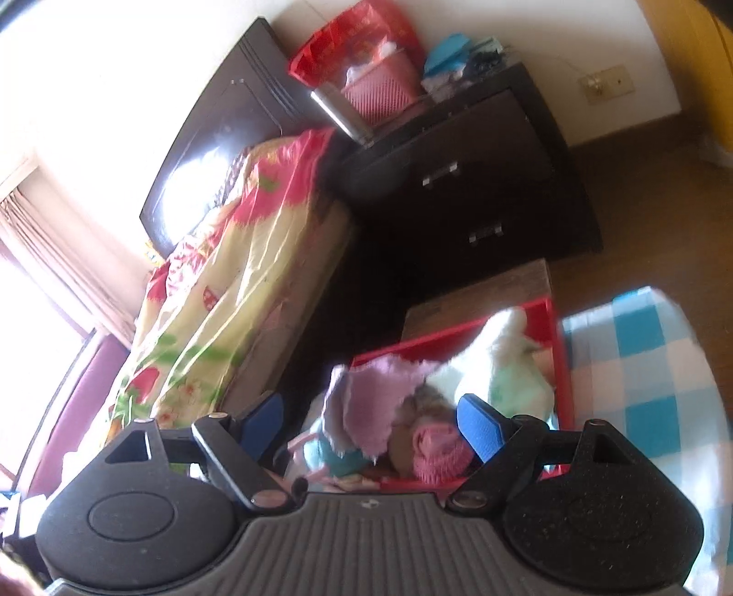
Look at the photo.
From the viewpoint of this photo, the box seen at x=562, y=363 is 0.281 metres away.
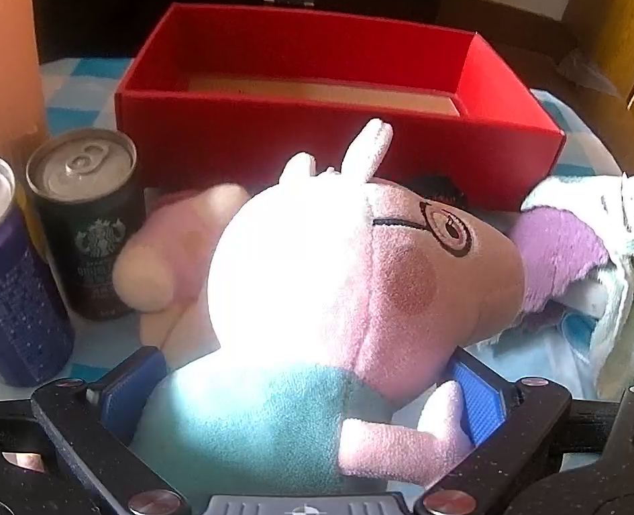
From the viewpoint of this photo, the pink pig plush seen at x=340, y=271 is 0.114 metres away.
